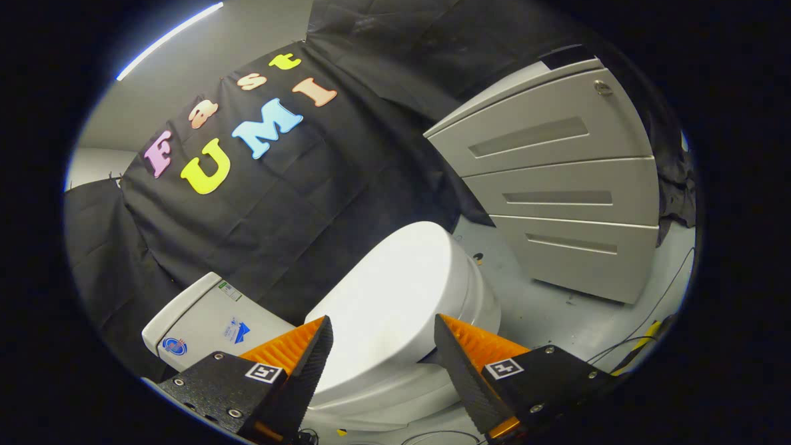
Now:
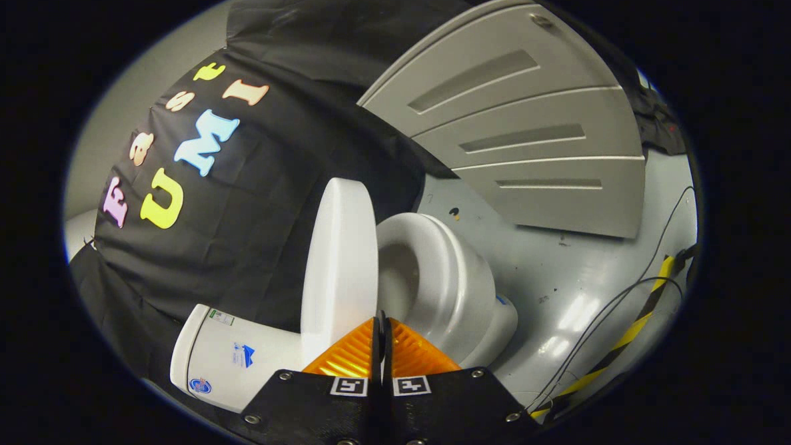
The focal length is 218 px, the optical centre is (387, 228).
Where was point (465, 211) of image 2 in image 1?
[488, 258]
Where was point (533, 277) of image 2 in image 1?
[533, 328]
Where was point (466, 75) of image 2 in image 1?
[526, 133]
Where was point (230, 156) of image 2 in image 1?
[285, 148]
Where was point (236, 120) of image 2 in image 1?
[300, 117]
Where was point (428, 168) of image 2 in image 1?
[464, 210]
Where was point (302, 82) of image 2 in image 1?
[372, 97]
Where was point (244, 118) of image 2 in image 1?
[307, 116]
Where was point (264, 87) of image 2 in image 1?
[333, 92]
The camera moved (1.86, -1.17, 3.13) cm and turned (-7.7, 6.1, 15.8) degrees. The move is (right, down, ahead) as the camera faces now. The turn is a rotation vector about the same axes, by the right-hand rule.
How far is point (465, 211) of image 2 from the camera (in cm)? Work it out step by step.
In image 1: (488, 258)
Lens distortion: too large to triangulate
Estimated depth ≈ 80.9 cm
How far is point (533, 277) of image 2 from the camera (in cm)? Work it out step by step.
In image 1: (533, 328)
Lens distortion: too large to triangulate
Estimated depth ≈ 48.1 cm
